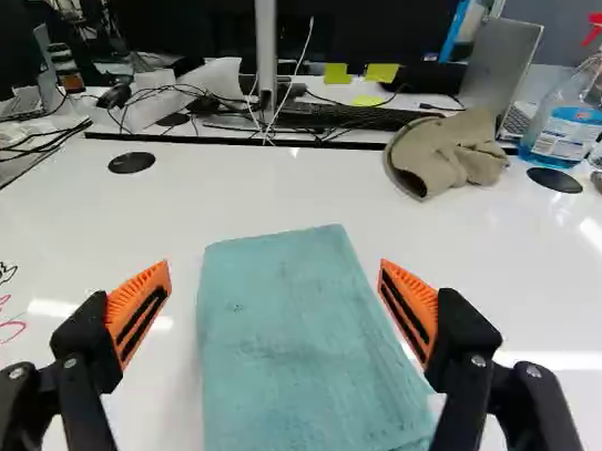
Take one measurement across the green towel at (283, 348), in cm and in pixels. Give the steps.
Physical span ≈ 18.3 cm
Edge pixels: (201, 353), (398, 343)
Span in pixels = √((398 - 201)² + (353 - 343)²) = 197 px
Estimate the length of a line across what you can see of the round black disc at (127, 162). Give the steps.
Physical span ≈ 9.0 cm
Edge pixels: (110, 162), (154, 162)
Span in pixels = 154 - 110 = 44 px
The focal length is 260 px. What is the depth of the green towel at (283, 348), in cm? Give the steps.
Distance = focal length × physical span / span in pixels = 260 × 18.3 / 197 = 24.2 cm
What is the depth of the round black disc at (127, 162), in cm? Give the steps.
Distance = focal length × physical span / span in pixels = 260 × 9.0 / 44 = 53.2 cm
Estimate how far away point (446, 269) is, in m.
0.33
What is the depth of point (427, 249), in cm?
35.4
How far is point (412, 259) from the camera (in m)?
0.34
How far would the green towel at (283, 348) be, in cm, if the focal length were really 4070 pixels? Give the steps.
Distance = focal length × physical span / span in pixels = 4070 × 18.3 / 197 = 378.1 cm
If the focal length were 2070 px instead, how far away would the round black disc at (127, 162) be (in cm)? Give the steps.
Distance = focal length × physical span / span in pixels = 2070 × 9.0 / 44 = 423.4 cm
